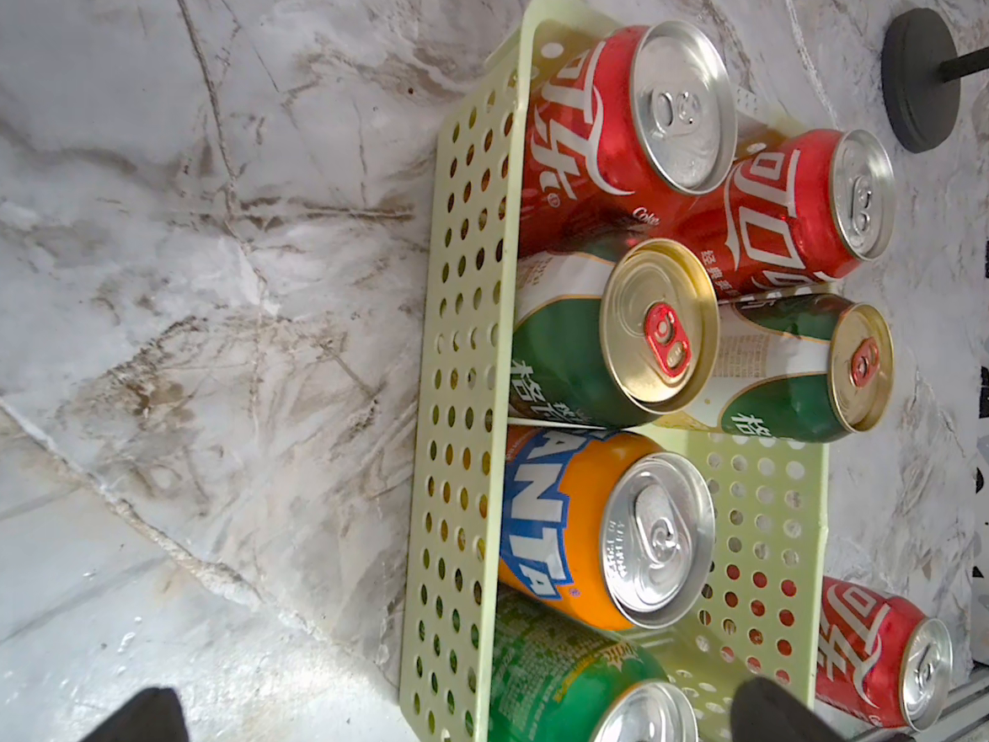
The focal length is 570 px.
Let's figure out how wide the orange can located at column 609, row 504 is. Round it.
That'd be about 7 centimeters.
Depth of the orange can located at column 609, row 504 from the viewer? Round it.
18 centimeters, roughly.
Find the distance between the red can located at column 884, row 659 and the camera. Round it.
It's about 29 centimeters away.
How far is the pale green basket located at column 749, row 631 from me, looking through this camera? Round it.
The depth is 32 centimeters.
